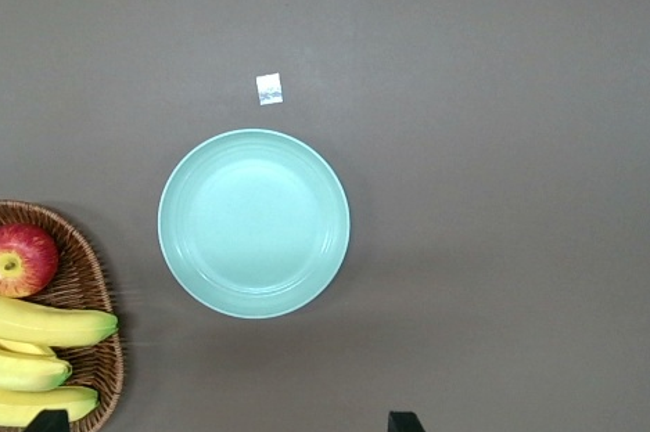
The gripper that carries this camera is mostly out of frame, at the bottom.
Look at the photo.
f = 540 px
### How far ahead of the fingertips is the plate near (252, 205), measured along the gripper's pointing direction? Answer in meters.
0.413 meters.

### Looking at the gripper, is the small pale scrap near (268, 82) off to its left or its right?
Right.

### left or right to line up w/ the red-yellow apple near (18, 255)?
Left.

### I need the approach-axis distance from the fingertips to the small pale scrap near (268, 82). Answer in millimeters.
412 millimeters.

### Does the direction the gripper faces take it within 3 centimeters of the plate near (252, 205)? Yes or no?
No.

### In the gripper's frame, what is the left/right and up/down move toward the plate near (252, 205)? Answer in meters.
Left by 0.003 meters and up by 0.041 meters.

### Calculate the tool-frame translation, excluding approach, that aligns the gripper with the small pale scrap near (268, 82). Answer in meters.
Right by 0.013 meters and up by 0.170 meters.

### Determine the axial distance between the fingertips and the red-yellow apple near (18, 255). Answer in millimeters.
361 millimeters.

